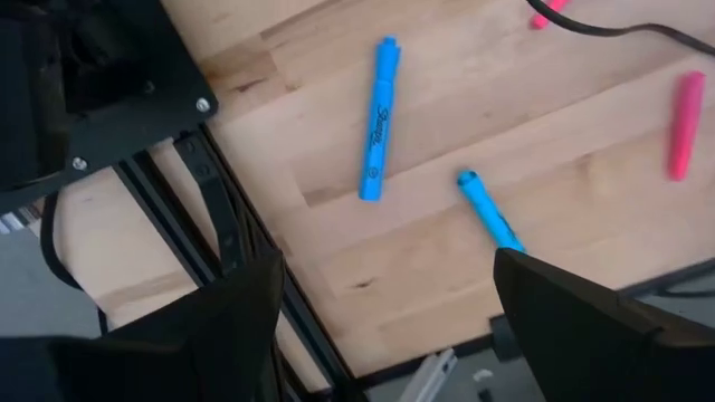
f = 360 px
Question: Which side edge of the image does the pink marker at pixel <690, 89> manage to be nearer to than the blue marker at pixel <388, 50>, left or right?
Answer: right

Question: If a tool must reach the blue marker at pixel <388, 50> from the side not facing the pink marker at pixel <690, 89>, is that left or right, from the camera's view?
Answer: left

